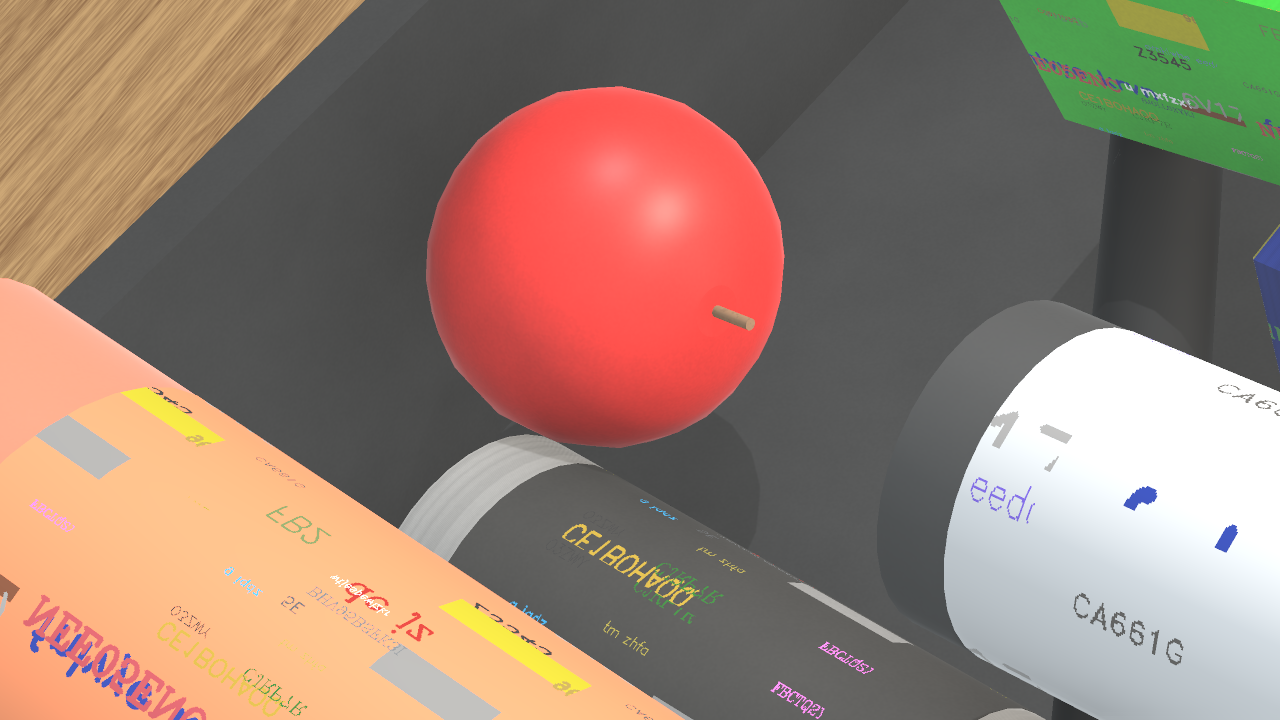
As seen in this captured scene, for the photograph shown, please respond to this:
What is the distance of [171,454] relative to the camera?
486mm

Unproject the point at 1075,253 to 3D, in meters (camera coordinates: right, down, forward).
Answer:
(0.100, -0.024, 0.698)

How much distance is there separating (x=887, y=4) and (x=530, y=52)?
0.129 meters

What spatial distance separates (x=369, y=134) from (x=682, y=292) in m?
0.077

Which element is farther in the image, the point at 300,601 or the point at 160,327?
the point at 160,327

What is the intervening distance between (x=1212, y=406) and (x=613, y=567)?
5.77 inches

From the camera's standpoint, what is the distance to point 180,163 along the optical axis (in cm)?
177.5

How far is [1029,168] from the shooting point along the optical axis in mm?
718

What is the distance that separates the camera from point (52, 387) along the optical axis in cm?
49.4

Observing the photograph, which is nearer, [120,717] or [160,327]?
[120,717]

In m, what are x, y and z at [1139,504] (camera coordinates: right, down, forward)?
(0.079, 0.023, 0.479)

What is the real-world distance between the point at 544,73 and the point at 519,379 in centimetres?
8.3

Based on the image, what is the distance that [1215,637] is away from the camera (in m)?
0.467

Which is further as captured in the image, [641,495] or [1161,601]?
[641,495]

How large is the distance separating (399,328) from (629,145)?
3.20 inches

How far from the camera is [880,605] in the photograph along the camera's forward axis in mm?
651

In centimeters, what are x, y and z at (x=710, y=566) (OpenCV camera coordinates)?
(1.4, 4.0, 59.2)

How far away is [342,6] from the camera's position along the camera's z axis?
1.825 m

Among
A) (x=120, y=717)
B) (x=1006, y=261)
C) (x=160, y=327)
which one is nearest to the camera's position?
(x=120, y=717)

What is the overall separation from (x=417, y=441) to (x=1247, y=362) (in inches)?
7.32

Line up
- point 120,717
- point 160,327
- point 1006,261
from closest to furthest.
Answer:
point 120,717, point 160,327, point 1006,261

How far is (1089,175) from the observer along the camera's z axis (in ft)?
2.334

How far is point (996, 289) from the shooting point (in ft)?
2.287
